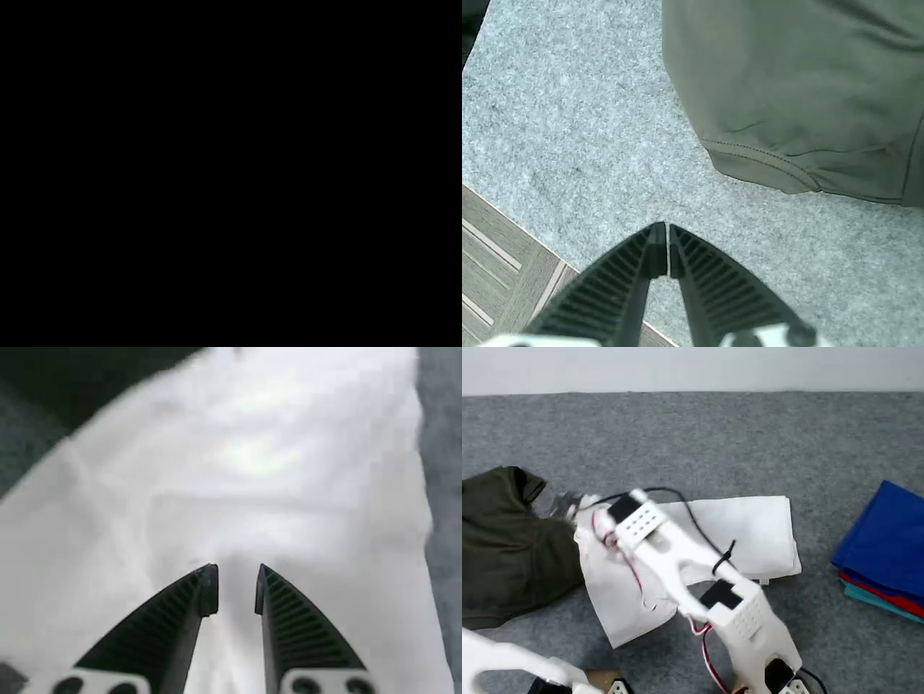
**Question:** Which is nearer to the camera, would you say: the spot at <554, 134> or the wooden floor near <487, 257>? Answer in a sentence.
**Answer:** Of the spot at <554, 134> and the wooden floor near <487, 257>, the lower depth value goes to the spot at <554, 134>.

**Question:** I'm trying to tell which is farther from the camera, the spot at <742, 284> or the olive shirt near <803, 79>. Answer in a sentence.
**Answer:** Of the spot at <742, 284> and the olive shirt near <803, 79>, the more distant from the viewpoint is the olive shirt near <803, 79>.

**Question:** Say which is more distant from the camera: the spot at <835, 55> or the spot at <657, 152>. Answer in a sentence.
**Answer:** Looking at the spot at <835, 55> and the spot at <657, 152>, the one further back is the spot at <657, 152>.

